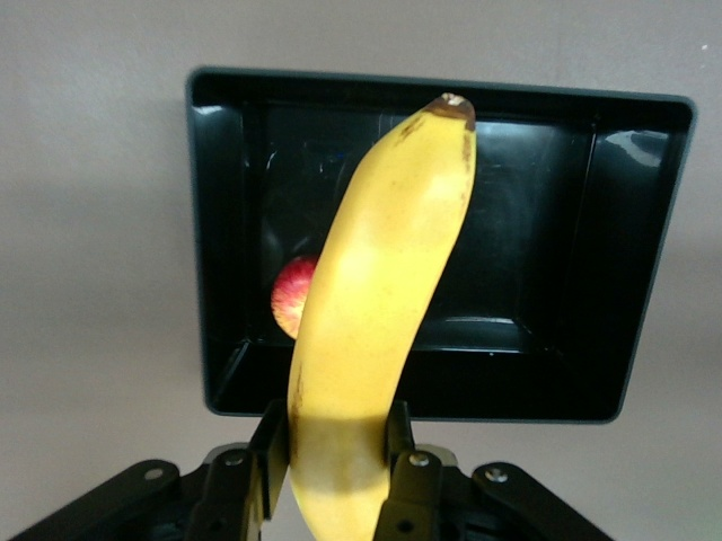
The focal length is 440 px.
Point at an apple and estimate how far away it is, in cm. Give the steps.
Position in the image: (296, 295)
Endpoints: (280, 326), (299, 257)
Apparent size = sqrt((299 - 280)**2 + (326 - 257)**2) = 72 px
True size ~ 5.7 cm
Depth = focal length * true size / apparent size = 440 * 5.7 / 72 = 34.8 cm
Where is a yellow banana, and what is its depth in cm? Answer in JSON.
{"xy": [385, 281], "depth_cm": 12.1}
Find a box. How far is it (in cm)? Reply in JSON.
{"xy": [648, 247], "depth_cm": 31.2}
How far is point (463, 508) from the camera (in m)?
0.106
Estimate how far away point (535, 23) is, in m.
0.343
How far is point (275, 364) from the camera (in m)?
0.390
